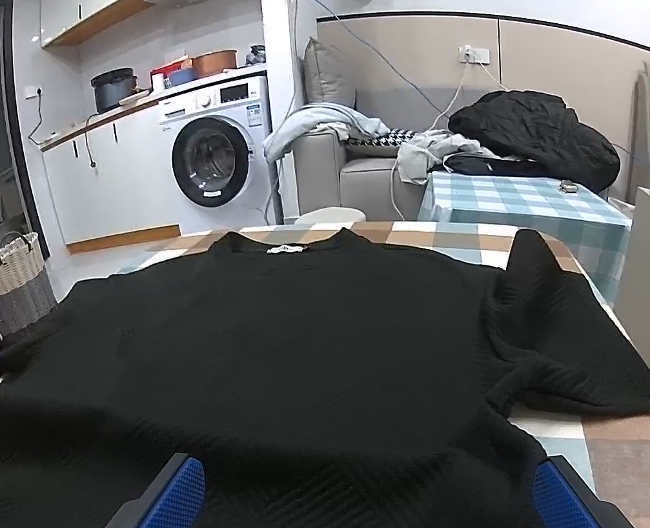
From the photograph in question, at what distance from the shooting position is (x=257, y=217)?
90.83 inches

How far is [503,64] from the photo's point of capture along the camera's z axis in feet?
7.108

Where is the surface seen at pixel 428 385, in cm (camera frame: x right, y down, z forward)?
(7.1, 8.3, 25.8)

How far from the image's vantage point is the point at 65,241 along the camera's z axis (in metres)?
2.769

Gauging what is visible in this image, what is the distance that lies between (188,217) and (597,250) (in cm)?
220.5

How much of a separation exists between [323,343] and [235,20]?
2738 mm

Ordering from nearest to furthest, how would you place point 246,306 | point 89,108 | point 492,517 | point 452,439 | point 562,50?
1. point 492,517
2. point 452,439
3. point 246,306
4. point 562,50
5. point 89,108

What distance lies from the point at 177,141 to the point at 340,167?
0.988 meters

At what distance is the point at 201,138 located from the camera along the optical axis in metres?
2.101

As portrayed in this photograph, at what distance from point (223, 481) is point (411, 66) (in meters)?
2.575

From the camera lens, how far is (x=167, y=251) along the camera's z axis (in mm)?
671

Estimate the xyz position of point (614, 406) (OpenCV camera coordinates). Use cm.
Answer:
(20.8, 9.2, 21.6)

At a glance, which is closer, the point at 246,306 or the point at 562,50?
the point at 246,306

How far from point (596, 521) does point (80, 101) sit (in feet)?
12.227

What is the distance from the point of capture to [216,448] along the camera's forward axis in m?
0.210

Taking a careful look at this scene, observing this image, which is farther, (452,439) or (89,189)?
(89,189)

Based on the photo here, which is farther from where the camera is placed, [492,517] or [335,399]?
[335,399]

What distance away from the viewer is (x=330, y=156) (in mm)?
1758

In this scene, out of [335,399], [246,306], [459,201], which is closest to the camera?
[335,399]

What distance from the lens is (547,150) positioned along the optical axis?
1473 millimetres

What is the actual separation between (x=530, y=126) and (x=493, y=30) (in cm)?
104.4

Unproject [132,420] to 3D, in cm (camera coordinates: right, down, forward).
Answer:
(-13.4, 9.8, 23.1)

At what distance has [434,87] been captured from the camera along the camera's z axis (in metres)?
2.293
